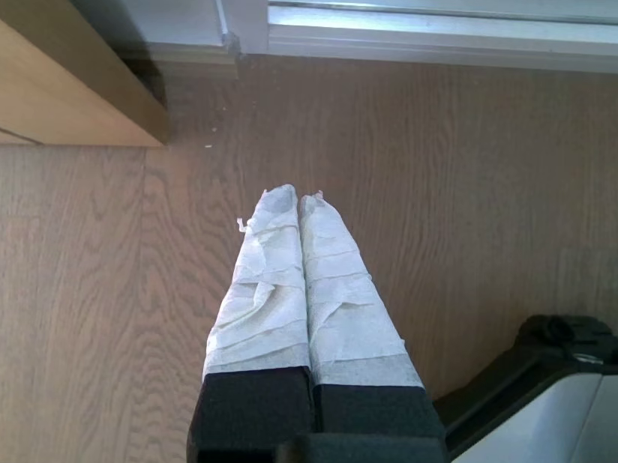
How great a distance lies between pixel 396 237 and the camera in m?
0.639

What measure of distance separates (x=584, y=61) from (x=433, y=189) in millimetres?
234

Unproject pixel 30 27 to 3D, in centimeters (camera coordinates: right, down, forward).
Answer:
(-15.1, -11.1, 24.5)

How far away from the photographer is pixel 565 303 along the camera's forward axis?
26.14 inches

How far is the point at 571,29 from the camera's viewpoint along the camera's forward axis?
586mm

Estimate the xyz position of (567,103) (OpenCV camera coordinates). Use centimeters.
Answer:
(32.4, -16.4, 65.9)

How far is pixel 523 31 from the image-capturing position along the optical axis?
0.581m

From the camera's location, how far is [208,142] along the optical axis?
61.0 cm

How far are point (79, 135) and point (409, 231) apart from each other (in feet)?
1.358

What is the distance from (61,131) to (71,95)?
0.163 metres

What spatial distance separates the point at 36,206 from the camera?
0.587m

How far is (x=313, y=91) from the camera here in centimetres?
62.3

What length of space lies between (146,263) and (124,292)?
0.047 metres

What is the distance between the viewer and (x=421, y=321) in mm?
645

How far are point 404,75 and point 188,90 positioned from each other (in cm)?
27.5

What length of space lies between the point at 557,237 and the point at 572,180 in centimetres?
7.5

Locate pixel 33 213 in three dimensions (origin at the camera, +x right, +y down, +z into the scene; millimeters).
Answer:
(-354, -24, 587)

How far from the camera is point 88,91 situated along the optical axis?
1.114 feet
